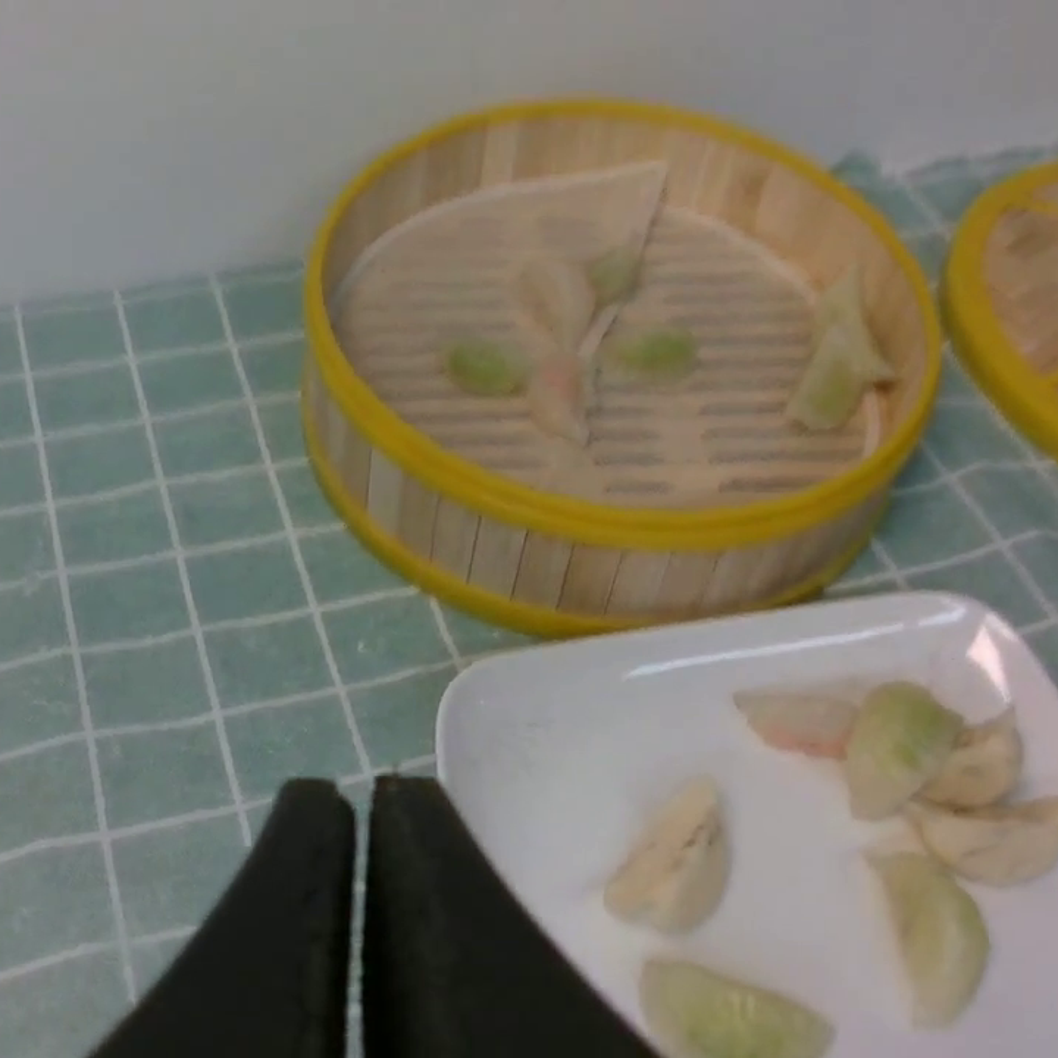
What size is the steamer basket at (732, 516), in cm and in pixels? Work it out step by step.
Real span ≈ 25.2 cm
Edges: (306, 367), (938, 367)
Span in pixels = 938 - 306 = 632 px
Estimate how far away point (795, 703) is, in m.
0.493
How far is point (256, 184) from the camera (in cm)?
62.3
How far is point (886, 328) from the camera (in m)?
0.572
